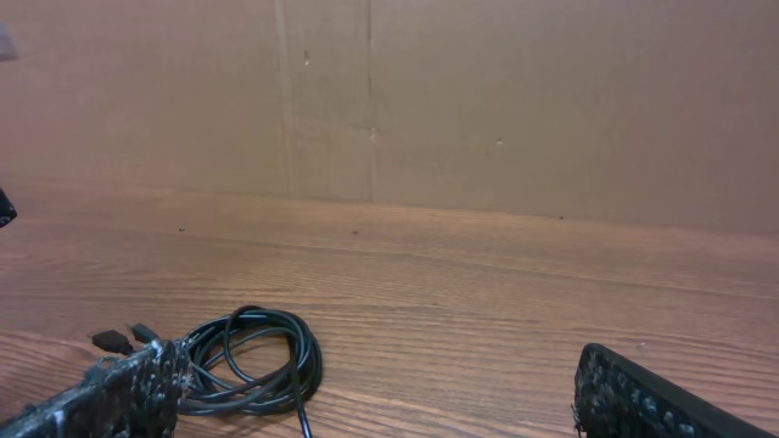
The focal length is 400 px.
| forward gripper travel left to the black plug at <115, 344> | 200 mm |
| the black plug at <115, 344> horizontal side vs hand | left |
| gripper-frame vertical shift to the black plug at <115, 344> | down: 181 mm |
